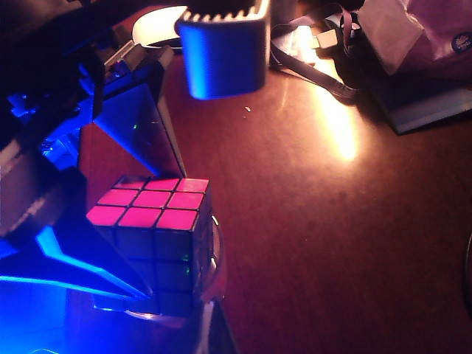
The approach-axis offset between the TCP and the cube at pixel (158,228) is 6 centimeters.
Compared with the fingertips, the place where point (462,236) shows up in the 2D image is higher.
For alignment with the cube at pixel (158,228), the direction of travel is left.
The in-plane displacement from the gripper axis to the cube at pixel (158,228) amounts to 3 centimeters to the left and 3 centimeters down.
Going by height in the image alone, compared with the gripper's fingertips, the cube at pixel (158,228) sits higher.
